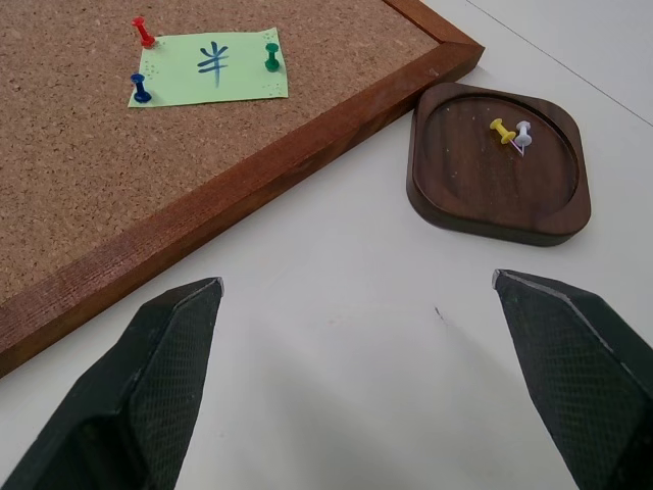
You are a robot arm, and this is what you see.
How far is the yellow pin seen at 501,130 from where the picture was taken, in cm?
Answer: 20.6 cm
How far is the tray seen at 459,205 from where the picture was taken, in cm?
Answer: 18.8 cm
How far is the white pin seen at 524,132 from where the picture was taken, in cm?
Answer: 20.6 cm
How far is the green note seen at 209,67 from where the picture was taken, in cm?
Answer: 21.2 cm
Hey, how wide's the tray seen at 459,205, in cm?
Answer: 9.0 cm
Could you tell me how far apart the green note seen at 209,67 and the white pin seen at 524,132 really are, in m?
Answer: 0.168 m
